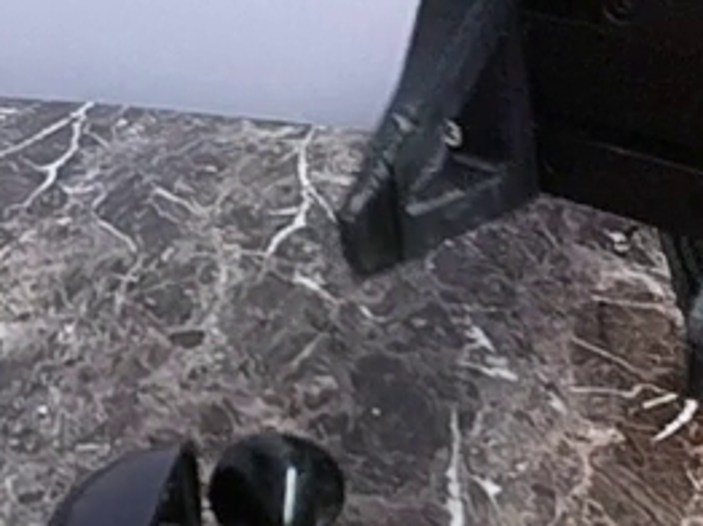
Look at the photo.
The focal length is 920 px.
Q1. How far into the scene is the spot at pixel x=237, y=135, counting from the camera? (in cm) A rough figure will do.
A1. 64 cm

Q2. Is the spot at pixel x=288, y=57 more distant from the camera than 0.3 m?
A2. Yes

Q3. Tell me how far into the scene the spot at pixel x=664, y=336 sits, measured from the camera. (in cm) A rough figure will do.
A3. 45 cm

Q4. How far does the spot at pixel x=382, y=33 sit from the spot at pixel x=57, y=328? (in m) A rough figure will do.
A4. 0.39 m

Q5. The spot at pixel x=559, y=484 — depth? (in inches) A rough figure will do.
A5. 14 in

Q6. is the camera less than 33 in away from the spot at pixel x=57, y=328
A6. Yes

